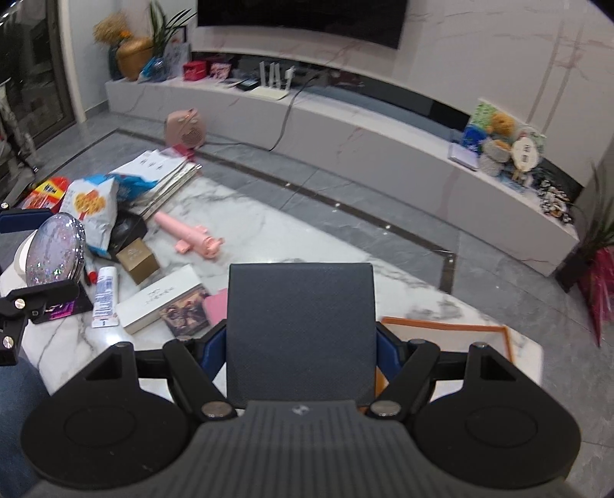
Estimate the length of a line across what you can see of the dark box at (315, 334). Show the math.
Real size: about 6.2 cm
Opposite edges: (226, 336), (376, 334)
Apparent size = sqrt((376 - 226)^2 + (336 - 334)^2) = 150 px
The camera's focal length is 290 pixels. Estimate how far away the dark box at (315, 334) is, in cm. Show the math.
Depth = focal length * real size / apparent size = 290 * 6.2 / 150 = 12.0 cm
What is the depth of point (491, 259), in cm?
119.3
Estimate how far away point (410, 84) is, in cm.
115.7
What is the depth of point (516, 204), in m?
1.024
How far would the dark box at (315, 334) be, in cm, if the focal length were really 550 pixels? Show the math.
Depth = focal length * real size / apparent size = 550 * 6.2 / 150 = 22.7 cm
